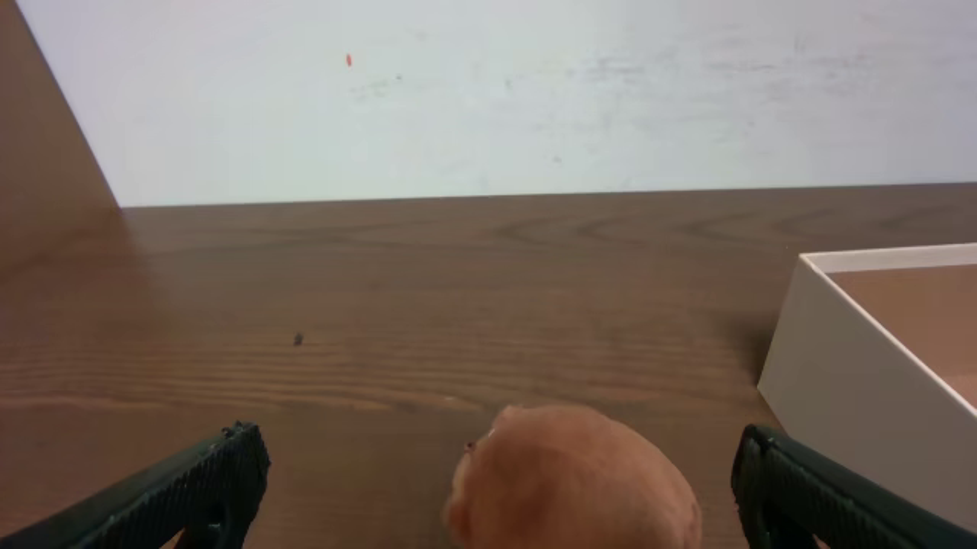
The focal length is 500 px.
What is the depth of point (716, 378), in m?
0.338
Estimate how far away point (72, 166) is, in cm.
60.2
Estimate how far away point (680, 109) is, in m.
0.554
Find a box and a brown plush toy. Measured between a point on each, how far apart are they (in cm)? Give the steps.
Box: pixel (870, 368), depth ≈ 22.7 cm
Brown plush toy: pixel (568, 485), depth ≈ 18.9 cm
Difference across the image ≈ 15.1 cm
Depth difference = 22.7 - 18.9 = 3.8 cm
Total distance = √(difference across the image² + depth difference²) = √(15.1² + 3.8²) = 15.6 cm
